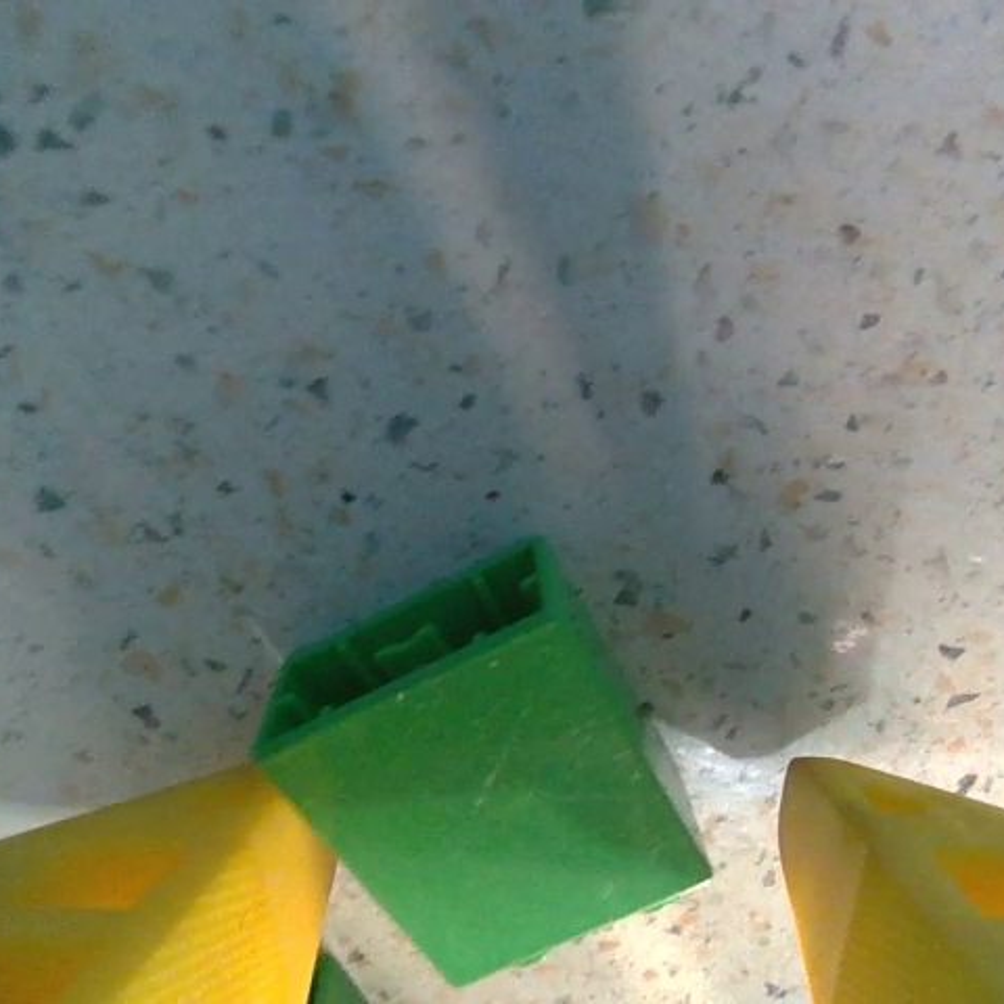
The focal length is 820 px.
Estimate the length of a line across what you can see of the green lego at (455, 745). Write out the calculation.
Physical size ≈ 4.0 cm
Opposite edges: (391, 611), (552, 946)
Size in pixels = sqrt((552 - 391)^2 + (946 - 611)^2) = 372 px
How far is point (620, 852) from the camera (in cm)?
8.2
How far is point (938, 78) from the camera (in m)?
0.069
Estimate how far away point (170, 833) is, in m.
0.071
